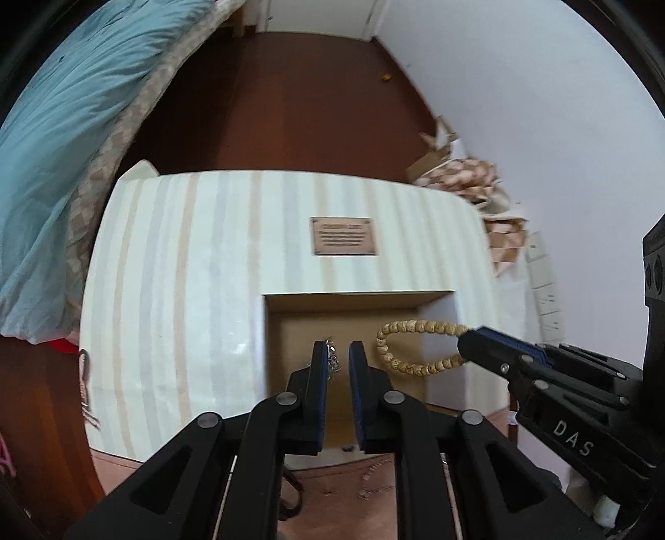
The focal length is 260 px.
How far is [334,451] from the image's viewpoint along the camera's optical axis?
0.223m

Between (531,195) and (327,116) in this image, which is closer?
(531,195)

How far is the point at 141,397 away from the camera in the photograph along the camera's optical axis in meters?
0.192

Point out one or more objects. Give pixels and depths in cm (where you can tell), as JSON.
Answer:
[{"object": "open box", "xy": [291, 324], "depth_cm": 25.0}, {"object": "bead bracelet", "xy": [410, 347]}]

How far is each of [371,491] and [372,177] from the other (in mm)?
954

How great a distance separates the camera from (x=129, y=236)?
23.4cm

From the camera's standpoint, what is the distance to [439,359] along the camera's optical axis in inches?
9.67

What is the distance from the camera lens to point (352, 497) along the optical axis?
8.21 inches

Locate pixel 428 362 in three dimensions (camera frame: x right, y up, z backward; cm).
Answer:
(10.5, -9.0, -26.2)

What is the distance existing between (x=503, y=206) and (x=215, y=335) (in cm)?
84.3

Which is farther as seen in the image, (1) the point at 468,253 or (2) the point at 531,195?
(2) the point at 531,195

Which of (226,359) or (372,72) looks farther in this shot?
(372,72)

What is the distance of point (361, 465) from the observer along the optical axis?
223mm

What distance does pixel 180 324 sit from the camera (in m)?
0.226

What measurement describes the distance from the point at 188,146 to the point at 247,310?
915 mm

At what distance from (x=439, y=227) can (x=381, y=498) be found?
0.361 metres

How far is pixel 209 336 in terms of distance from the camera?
231 millimetres

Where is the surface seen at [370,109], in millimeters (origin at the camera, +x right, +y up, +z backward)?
(181, 859, -1055)
